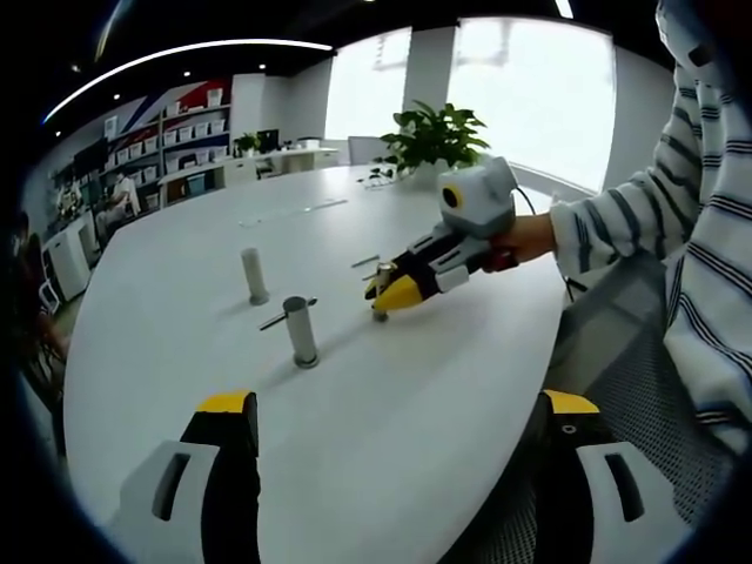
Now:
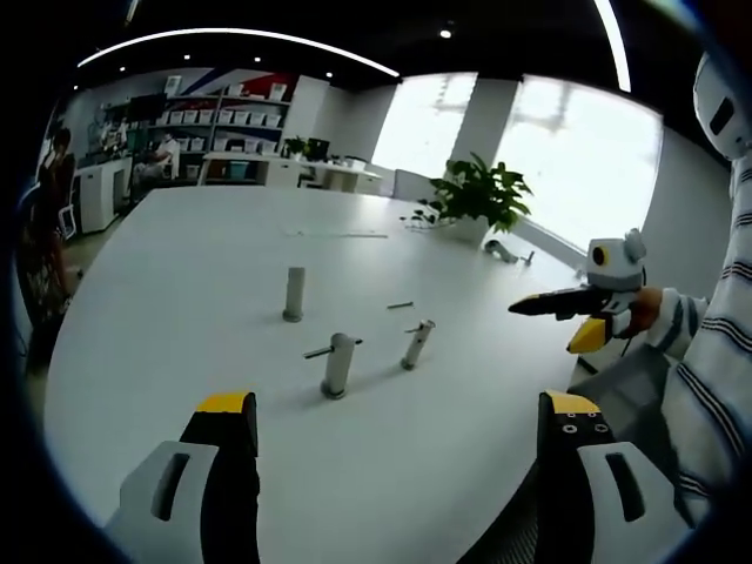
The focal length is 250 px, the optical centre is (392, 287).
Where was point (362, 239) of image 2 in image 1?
[321, 209]
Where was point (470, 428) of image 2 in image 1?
[458, 368]
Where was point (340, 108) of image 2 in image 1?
[281, 95]
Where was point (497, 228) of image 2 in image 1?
[459, 168]
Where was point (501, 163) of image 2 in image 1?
[448, 105]
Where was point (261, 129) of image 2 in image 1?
[208, 138]
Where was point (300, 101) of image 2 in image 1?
[239, 100]
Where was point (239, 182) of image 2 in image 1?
[199, 194]
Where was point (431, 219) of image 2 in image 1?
[389, 173]
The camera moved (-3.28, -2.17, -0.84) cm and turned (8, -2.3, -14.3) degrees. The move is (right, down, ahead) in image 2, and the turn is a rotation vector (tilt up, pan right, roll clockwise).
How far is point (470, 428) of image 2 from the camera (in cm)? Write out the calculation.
Same point in image 1: (458, 368)
Lens distortion: too large to triangulate
Depth ≈ 21.7 cm
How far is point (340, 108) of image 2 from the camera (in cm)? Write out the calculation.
Same point in image 1: (281, 95)
Lens distortion: too large to triangulate
Depth ≈ 439.9 cm
